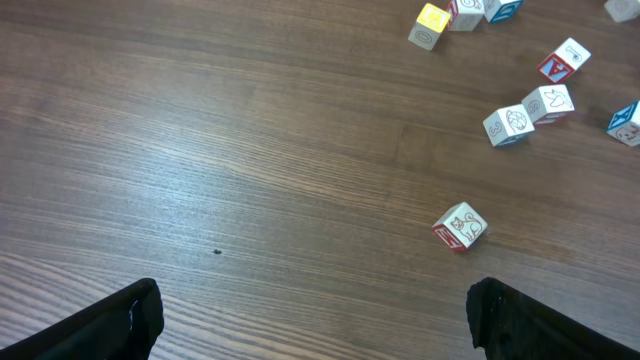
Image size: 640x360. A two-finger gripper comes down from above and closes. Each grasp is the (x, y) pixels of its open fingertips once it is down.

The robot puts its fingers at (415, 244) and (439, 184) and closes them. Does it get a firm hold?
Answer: No

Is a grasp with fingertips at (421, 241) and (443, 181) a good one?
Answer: No

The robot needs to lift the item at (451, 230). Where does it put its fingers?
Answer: [[428, 254], [479, 204]]

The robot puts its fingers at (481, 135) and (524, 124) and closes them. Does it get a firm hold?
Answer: Yes

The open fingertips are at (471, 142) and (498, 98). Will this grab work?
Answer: No

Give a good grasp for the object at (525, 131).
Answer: [[488, 104], [518, 157]]

